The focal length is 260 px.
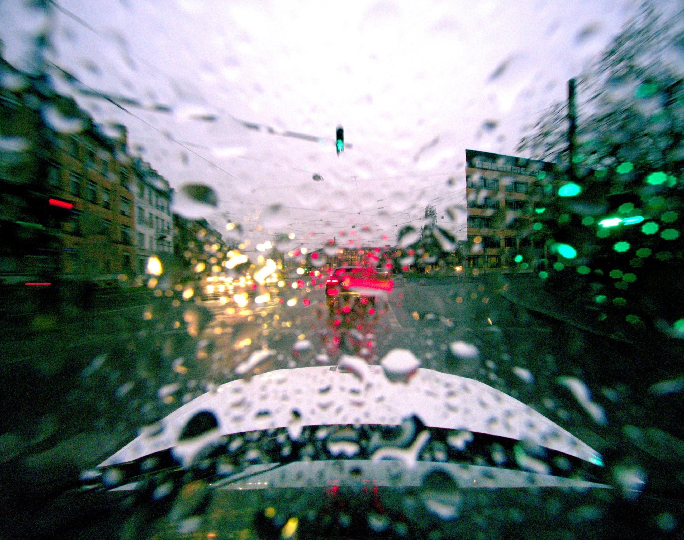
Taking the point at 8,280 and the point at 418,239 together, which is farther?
the point at 418,239

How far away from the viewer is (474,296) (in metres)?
12.6

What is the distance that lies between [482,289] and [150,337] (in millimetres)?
16413

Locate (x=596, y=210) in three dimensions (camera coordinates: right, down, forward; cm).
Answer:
(636, -146, 652)

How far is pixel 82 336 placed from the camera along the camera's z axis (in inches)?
227

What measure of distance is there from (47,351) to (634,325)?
495 inches

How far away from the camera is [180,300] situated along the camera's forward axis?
520 inches

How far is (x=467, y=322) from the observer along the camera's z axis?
6969mm

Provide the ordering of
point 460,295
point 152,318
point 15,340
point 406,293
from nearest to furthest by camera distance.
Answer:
point 15,340 < point 152,318 < point 460,295 < point 406,293

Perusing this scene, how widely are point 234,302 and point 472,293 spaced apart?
12.1 metres

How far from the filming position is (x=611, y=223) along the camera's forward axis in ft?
20.7

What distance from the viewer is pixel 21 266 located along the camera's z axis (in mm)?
18493

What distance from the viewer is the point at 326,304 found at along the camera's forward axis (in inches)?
351

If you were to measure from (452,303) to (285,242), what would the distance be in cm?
3787

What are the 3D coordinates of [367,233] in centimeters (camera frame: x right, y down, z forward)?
(70, -120, 884)

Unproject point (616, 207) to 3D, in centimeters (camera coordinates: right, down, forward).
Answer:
(665, -149, 630)

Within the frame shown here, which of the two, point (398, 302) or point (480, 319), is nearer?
point (480, 319)

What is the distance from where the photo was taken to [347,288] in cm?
892

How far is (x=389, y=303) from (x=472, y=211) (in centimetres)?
4140

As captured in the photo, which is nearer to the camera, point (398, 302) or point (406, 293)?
point (398, 302)

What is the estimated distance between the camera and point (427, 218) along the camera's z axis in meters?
54.2

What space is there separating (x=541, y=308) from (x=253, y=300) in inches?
456

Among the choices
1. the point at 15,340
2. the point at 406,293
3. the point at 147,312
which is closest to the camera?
the point at 15,340
